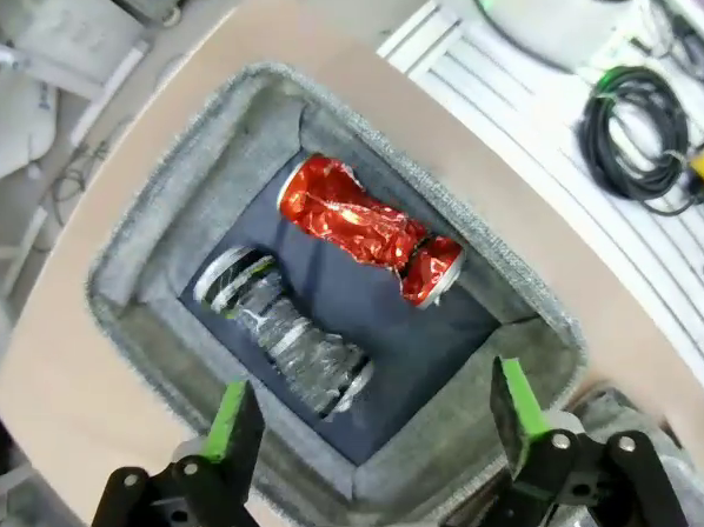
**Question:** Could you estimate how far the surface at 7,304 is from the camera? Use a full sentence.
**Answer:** The surface at 7,304 sits 1329 mm from the camera.

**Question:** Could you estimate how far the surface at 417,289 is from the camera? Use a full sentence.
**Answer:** The surface at 417,289 sits 263 mm from the camera.

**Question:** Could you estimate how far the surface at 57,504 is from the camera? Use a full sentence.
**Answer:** The surface at 57,504 sits 1217 mm from the camera.

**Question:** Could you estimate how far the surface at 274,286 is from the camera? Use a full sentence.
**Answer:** The surface at 274,286 sits 310 mm from the camera.

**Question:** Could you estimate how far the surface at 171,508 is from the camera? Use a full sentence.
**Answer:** The surface at 171,508 sits 90 mm from the camera.

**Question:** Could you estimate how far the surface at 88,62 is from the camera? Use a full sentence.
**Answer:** The surface at 88,62 sits 1087 mm from the camera.

